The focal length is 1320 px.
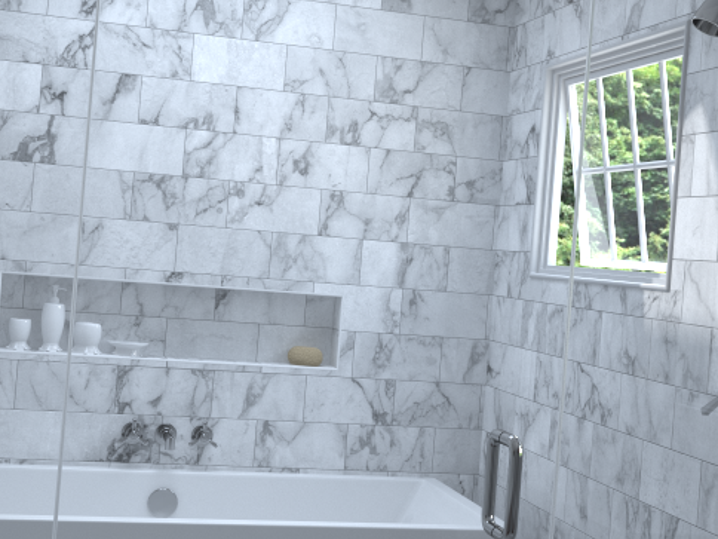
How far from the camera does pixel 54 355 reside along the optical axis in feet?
19.9

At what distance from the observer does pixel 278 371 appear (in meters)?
6.18

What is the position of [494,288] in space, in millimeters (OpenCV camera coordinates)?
(689, 97, 6655)

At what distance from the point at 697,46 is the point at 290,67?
208cm

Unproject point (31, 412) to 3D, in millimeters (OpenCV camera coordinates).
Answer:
(-1458, 634, 5943)

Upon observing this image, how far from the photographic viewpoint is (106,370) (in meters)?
6.05

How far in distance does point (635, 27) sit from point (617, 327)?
1.67 meters

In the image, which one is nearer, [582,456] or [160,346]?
[582,456]

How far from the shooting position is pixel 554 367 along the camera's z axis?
604 cm

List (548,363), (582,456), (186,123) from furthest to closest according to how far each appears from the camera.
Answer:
(186,123)
(548,363)
(582,456)

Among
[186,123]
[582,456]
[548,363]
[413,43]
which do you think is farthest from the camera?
[413,43]

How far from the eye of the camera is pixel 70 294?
20.6 ft

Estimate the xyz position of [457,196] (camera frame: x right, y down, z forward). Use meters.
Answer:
(0.51, -0.38, 6.81)

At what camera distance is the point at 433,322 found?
6.49m

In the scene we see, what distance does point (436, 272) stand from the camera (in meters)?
6.60

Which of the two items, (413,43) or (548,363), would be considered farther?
(413,43)

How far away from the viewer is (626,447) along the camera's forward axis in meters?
5.51

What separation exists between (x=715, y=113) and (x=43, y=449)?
341cm

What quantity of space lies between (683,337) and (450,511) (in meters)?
1.27

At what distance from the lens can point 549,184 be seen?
21.8 feet

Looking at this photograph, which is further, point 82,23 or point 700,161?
point 82,23

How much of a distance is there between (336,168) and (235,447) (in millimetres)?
1552

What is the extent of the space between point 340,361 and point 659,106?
2003 mm
